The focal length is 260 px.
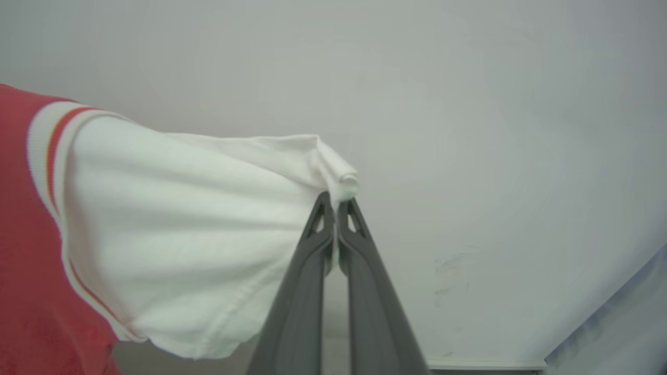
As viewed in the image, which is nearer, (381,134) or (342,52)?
(342,52)

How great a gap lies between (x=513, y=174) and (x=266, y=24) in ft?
1.70

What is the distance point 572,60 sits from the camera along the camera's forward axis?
377mm

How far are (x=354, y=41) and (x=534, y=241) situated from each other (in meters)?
0.58

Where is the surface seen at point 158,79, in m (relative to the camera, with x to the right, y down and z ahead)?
(-0.252, -0.151, 0.360)

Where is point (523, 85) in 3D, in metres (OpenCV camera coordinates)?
(0.325, -0.168, 0.422)

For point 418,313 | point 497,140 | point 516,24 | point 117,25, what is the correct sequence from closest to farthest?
point 117,25 → point 516,24 → point 497,140 → point 418,313

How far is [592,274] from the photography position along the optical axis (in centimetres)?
51.9

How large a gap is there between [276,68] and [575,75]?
452 millimetres

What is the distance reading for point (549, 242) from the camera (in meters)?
0.50

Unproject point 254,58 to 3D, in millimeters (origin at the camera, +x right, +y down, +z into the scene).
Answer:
(-112, -182, 364)

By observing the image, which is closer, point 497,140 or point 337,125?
point 337,125

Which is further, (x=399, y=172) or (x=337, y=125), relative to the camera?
(x=399, y=172)

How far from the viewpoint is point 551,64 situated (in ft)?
1.33

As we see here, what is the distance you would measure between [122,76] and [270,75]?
8.29 inches

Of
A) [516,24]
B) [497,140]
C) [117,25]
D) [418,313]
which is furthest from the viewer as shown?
[418,313]

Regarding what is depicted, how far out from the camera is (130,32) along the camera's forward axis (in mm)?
333

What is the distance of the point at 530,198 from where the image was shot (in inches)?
20.78

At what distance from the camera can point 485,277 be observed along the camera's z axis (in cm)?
62.6

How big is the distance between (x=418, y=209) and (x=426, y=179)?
65 mm

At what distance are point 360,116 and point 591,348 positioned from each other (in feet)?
2.54

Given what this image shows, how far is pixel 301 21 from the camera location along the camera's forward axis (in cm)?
35.1

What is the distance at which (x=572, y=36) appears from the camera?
14.05 inches
